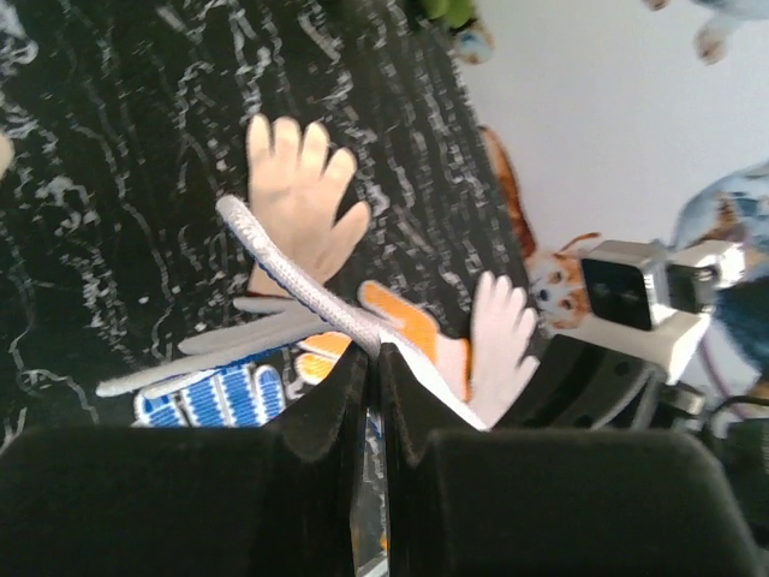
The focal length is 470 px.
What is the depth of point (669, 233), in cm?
62.9
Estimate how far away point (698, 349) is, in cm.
63.0
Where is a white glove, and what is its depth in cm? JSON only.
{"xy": [294, 191], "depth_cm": 47.4}
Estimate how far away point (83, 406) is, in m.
0.33
